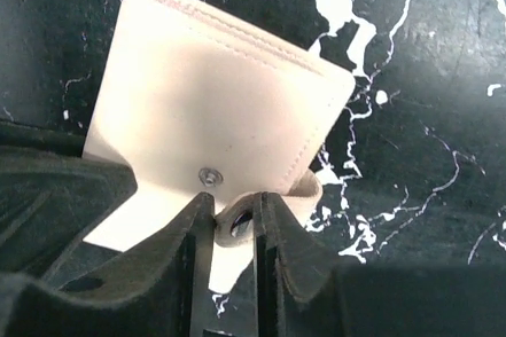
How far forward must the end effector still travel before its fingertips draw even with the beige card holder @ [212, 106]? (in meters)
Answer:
Close to 0.021 m.
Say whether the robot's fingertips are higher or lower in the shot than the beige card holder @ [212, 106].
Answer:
The robot's fingertips are lower in the shot.
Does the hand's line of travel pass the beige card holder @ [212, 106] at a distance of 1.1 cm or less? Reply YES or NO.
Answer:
NO.
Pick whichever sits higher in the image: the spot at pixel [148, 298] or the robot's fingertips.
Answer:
In the image, the robot's fingertips appear higher than the spot at pixel [148, 298].
